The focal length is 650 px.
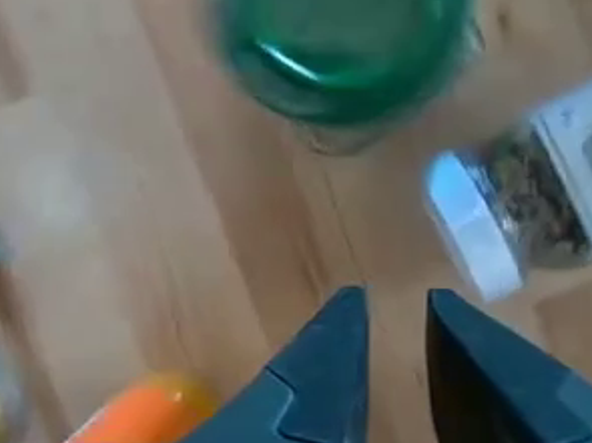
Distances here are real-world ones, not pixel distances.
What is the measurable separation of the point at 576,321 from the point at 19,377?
19.7 cm

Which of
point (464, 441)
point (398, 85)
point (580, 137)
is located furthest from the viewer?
point (580, 137)

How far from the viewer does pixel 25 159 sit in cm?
23.0

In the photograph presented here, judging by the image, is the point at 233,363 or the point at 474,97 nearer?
the point at 474,97

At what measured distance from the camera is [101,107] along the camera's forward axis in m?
0.23

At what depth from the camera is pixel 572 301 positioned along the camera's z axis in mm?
210

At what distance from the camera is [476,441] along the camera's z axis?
0.08 meters

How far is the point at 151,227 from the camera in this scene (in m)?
0.23

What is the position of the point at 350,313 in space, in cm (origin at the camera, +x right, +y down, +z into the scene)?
(0.8, 1.3, 9.2)

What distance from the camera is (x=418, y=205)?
213 mm

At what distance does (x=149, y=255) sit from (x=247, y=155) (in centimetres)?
4.9

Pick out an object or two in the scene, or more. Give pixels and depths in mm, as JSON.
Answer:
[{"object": "green-lidded jar", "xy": [342, 3], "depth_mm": 105}]

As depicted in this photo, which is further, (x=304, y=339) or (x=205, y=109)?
(x=205, y=109)

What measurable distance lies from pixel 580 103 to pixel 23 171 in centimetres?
18.3

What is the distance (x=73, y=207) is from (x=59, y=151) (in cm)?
2.0

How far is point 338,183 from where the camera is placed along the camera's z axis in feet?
0.71

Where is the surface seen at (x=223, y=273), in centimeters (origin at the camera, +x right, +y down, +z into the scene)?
(-2.4, 1.8, 22.5)

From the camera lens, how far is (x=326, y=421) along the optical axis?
0.205 ft
